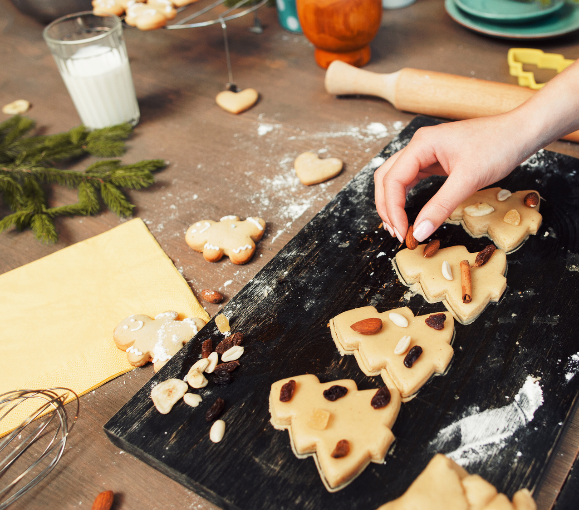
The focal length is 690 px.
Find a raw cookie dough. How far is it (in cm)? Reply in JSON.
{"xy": [336, 427], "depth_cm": 45.2}
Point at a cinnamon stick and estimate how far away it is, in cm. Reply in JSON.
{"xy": [466, 281], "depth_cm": 51.0}
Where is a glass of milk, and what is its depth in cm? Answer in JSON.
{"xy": [95, 67], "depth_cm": 69.6}
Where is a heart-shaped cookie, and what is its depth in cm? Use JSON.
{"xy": [316, 168], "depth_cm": 65.3}
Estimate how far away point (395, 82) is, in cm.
71.1
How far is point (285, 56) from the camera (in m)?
0.861
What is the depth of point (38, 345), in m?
0.536
